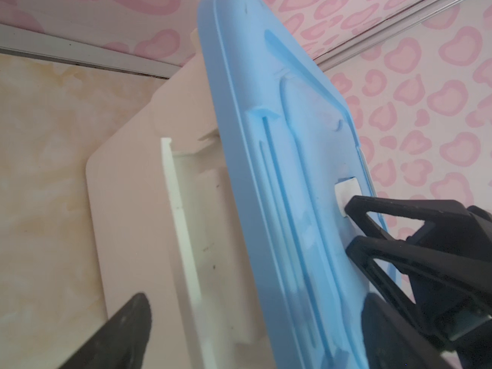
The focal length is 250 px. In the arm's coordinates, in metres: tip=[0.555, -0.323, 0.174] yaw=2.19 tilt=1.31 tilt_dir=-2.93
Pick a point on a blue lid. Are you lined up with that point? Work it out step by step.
Blue lid: at (289, 138)
Where the gripper would land, going straight down: (251, 309)
Gap right in the image ≈ 0.006 m
Gap up in the image ≈ 0.073 m
Image right, in the arm's axes = (cos(yaw), sin(yaw)) = (cos(2.19), sin(2.19)) = (-0.580, 0.814)
Image up, in the arm's axes = (-sin(yaw), cos(yaw)) = (-0.814, -0.580)
Move = gap right * image right + gap up * image up = 0.006 * (-0.580, 0.814) + 0.073 * (-0.814, -0.580) = (-0.063, -0.037) m
Goal = tip + move = (0.555, -0.323) + (-0.063, -0.037) = (0.492, -0.360) m
Distance to move = sqrt((-0.063)^2 + (-0.037)^2) = 0.073 m
Lined up (within 0.02 m)? 0.073 >= 0.02, so no
